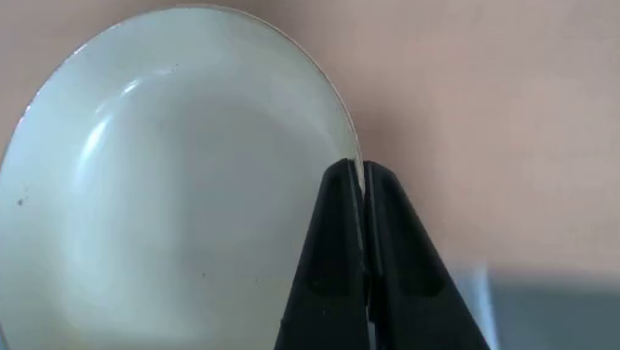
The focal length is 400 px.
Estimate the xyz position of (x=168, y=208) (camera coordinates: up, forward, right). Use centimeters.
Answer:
(-1.6, 19.3, -6.8)

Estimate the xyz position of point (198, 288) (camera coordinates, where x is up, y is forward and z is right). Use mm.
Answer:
(-52, 183, -51)

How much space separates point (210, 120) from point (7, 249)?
10.2 cm

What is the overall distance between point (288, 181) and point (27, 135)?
0.115 meters

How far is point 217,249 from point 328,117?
3.17 inches

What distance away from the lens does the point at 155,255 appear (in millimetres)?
190

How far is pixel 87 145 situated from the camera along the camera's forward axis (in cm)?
19.5

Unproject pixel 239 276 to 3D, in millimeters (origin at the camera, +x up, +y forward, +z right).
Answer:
(-46, 180, -32)

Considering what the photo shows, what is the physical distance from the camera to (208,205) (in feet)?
0.621

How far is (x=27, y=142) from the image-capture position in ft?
0.587

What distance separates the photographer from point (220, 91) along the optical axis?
0.608ft

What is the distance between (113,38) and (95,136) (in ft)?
0.158

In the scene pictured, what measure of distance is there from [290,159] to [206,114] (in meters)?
0.047

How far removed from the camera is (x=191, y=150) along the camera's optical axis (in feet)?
0.631

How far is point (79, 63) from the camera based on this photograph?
0.180m

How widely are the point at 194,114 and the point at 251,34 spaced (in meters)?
0.050

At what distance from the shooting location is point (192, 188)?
0.192 meters

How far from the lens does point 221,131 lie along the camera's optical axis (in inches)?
7.41
